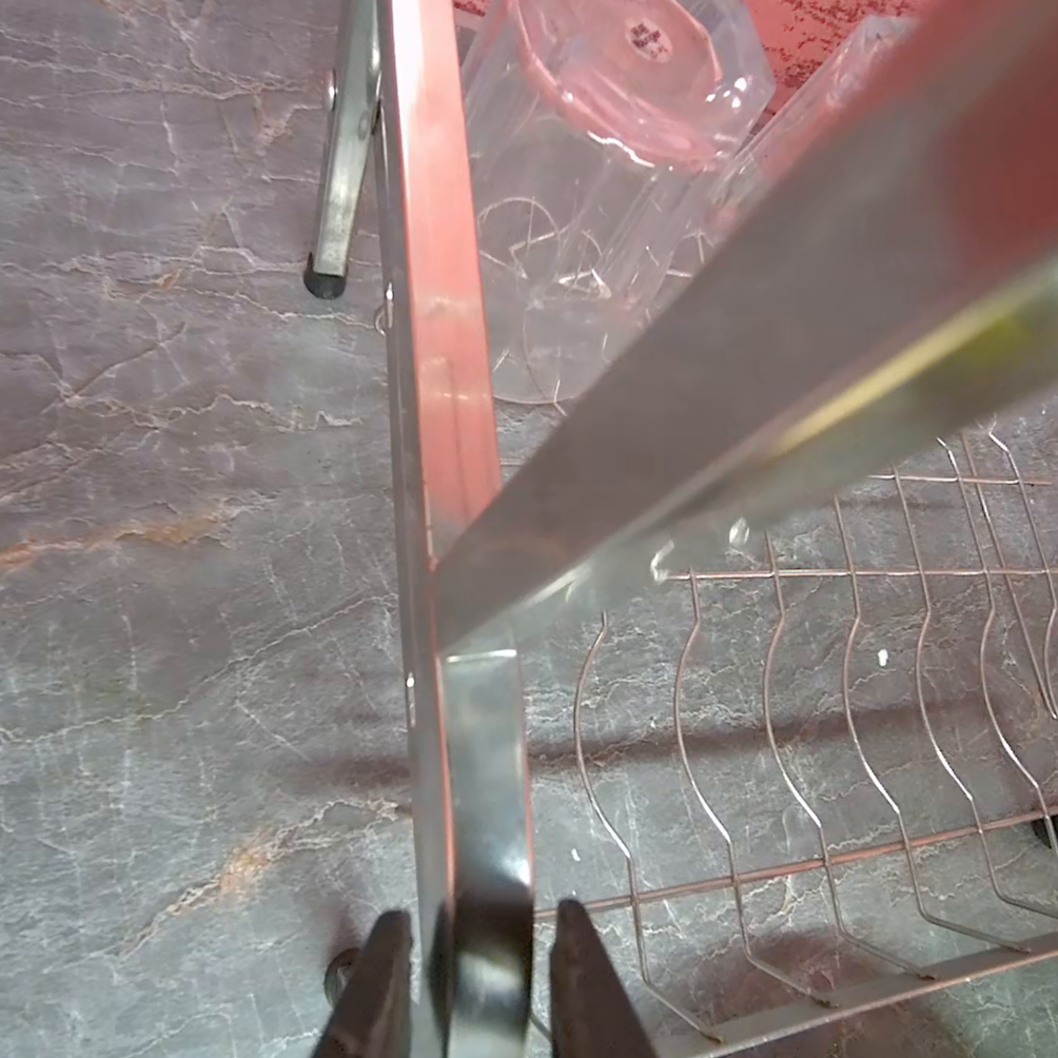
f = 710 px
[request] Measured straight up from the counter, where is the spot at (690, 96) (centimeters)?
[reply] Approx. 14.0 cm.
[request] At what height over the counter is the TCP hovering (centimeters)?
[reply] Approx. 14.0 cm.
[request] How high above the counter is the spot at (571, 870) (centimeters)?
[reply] Approx. 0.0 cm.
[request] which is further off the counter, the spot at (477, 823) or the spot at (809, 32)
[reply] The spot at (477, 823).
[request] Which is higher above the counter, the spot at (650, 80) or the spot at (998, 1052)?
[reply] The spot at (650, 80).
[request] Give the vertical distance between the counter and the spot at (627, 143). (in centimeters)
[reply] Approx. 13.7 cm.
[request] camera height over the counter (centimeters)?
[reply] Approx. 24.0 cm.
